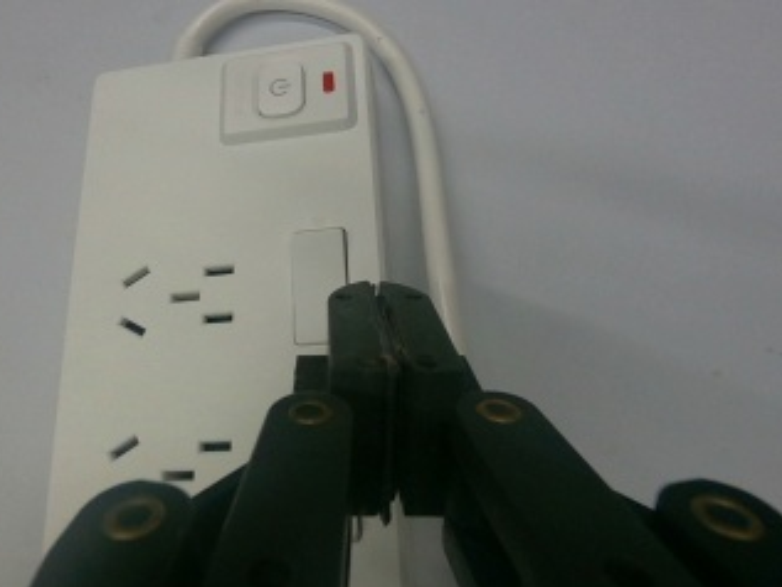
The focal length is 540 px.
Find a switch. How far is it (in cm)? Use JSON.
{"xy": [279, 97], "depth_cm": 14.7}
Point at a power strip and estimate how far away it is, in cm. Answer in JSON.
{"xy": [228, 225], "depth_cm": 14.1}
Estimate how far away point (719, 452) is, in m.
0.13
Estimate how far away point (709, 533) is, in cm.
5.4
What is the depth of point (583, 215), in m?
0.15
